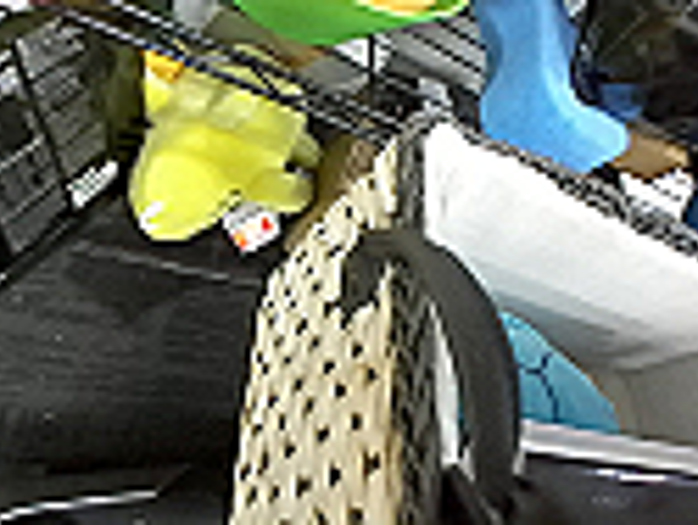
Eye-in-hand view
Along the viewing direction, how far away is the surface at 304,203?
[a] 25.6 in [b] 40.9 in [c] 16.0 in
[a] 25.6 in

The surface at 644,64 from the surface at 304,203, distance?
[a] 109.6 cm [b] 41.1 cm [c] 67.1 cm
[b] 41.1 cm

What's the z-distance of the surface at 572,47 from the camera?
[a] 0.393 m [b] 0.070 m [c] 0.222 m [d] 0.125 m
[a] 0.393 m

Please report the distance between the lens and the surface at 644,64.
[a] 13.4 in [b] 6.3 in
[a] 13.4 in

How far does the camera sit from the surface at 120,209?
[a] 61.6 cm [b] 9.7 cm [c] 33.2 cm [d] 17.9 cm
[a] 61.6 cm

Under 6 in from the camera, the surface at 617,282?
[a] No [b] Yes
[a] No

